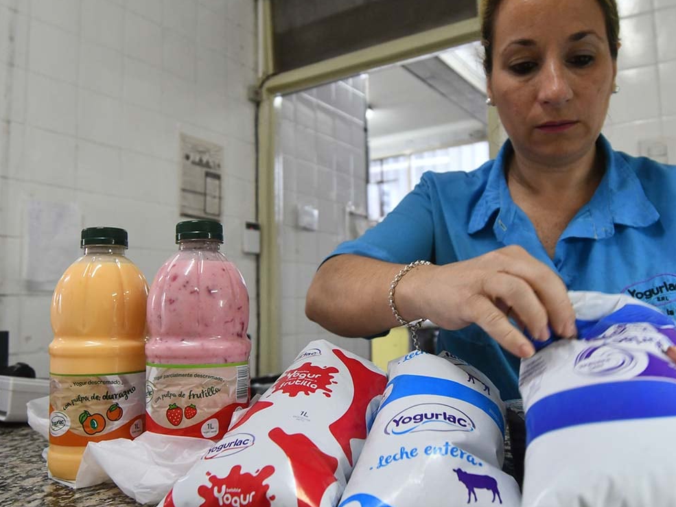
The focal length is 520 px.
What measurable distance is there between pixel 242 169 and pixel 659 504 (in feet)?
7.10

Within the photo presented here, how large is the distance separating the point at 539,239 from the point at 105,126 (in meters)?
1.49

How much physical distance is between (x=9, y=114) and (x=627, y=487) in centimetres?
169

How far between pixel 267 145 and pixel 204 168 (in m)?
0.38

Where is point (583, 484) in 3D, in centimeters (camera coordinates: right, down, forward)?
(15, 14, 31)

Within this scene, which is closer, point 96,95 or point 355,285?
point 355,285

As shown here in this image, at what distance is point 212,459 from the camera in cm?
45

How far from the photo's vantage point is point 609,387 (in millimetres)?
350

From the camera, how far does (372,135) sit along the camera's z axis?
6.07m

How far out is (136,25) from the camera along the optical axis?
1.91 metres

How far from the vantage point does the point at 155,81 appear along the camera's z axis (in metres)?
1.96

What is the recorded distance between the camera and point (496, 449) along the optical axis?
44 cm

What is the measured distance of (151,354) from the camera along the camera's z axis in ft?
1.89

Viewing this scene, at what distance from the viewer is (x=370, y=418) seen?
0.54 m

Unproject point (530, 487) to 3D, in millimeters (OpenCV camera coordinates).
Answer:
(129, 157, 339)

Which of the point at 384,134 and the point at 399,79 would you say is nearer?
the point at 399,79

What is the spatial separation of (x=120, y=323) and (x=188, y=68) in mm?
1727

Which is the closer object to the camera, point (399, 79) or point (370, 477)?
point (370, 477)

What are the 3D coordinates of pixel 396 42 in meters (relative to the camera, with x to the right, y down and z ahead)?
(0.24, -0.85, 2.09)

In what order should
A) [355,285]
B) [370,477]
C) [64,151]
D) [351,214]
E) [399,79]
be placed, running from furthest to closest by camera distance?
1. [399,79]
2. [351,214]
3. [64,151]
4. [355,285]
5. [370,477]

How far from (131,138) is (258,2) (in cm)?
107

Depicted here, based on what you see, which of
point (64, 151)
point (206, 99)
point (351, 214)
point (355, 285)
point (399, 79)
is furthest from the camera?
point (399, 79)

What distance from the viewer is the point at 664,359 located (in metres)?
0.38
